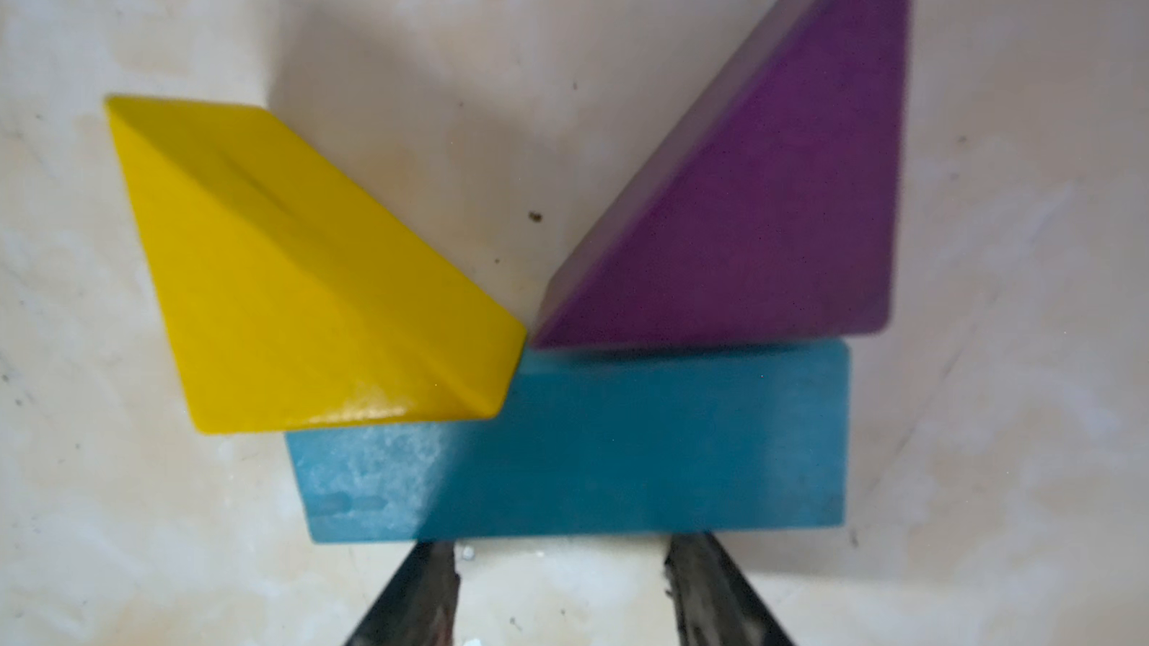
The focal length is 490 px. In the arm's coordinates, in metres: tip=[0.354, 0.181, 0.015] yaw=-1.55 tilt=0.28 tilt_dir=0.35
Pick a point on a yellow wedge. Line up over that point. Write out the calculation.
Yellow wedge: at (306, 282)
Where the gripper would land: (570, 538)
Error right in the image ≈ -0.029 m
Error up in the image ≈ 0.057 m
Image right, in the arm's axes = (cos(yaw), sin(yaw)) = (cos(-1.55), sin(-1.55)) = (0.021, -1.000)
Image up, in the arm's axes = (-sin(yaw), cos(yaw)) = (1.000, 0.021)
Move = error right × image right + error up × image up = -0.029 × (0.021, -1.000) + 0.057 × (1.000, 0.021) = (0.056, 0.030) m
Goal = tip + move = (0.354, 0.181) + (0.056, 0.030) = (0.410, 0.211) m
Distance to move = √(0.056² + 0.030²) = 0.064 m
Lined up before the move (within 0.02 m)? 0.064 ≥ 0.02, so no
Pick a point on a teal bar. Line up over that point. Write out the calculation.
Teal bar: at (606, 453)
Where the gripper would land: (570, 538)
Error right in the image ≈ 0.008 m
Error up in the image ≈ 0.029 m
Image right, in the arm's axes = (cos(yaw), sin(yaw)) = (cos(-1.55), sin(-1.55)) = (0.021, -1.000)
Image up, in the arm's axes = (-sin(yaw), cos(yaw)) = (1.000, 0.021)
Move = error right × image right + error up × image up = 0.008 × (0.021, -1.000) + 0.029 × (1.000, 0.021) = (0.029, -0.007) m
Goal = tip + move = (0.354, 0.181) + (0.029, -0.007) = (0.383, 0.174) m
Distance to move = √(0.029² + (-0.007)²) = 0.030 m
Lined up before the move (within 0.02 m)? 0.030 ≥ 0.02, so no
